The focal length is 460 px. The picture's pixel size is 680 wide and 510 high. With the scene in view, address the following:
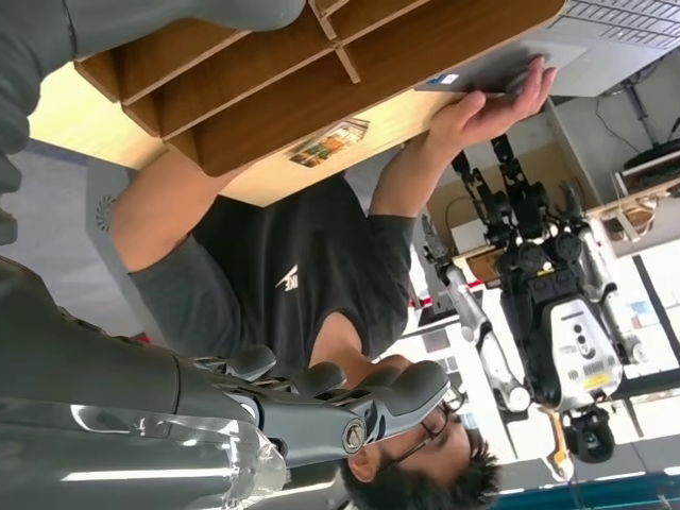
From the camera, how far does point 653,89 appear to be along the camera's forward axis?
2.558m

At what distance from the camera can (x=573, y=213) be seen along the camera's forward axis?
82.32 inches

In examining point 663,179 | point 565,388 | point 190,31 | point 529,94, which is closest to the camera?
point 190,31

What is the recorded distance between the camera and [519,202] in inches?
78.89

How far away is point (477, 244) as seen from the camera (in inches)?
95.10

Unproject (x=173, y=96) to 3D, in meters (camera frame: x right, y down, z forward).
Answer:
(-0.074, -0.071, 0.201)

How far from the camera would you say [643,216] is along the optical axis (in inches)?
96.48

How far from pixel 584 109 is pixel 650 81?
1.106ft

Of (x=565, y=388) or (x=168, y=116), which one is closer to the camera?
(x=168, y=116)

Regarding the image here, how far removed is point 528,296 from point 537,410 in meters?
0.441

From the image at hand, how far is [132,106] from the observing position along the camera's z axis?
188mm

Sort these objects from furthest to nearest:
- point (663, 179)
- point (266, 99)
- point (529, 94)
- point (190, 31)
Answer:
point (663, 179)
point (529, 94)
point (266, 99)
point (190, 31)

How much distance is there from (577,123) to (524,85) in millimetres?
2480

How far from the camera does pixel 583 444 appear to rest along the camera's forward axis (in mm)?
1781

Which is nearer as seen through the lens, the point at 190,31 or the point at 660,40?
the point at 190,31

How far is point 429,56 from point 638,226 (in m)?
2.776

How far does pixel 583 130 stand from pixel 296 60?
2.925 m

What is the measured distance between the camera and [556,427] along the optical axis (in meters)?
1.726

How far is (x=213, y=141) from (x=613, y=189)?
2762 millimetres

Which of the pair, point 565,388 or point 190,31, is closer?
point 190,31

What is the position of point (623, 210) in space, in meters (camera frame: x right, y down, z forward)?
(1.457, -0.227, 2.400)

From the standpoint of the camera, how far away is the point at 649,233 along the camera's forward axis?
2585mm

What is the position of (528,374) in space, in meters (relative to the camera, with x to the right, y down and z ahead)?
(0.726, 0.462, 1.780)
